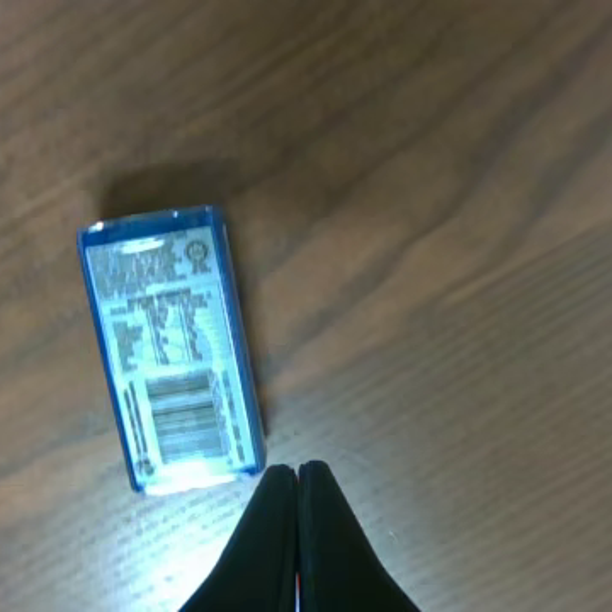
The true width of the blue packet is 3.9 cm.
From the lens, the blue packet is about 14.6 cm away.
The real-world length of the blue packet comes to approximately 7.6 cm.
